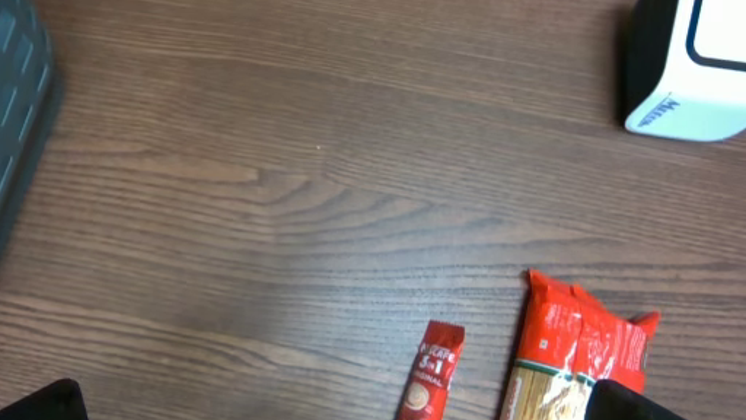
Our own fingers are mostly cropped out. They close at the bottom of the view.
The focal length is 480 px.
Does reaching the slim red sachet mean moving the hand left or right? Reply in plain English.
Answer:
right
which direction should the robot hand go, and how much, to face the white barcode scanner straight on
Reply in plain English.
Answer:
The move is 10.4 inches right and 1.7 inches up.
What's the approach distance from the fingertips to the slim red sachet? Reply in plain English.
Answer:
Still 6.2 inches.
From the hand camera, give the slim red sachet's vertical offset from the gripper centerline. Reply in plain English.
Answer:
Approximately 6.4 inches down.
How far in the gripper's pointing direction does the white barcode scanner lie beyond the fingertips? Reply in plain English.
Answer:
The white barcode scanner is 10.8 inches ahead.
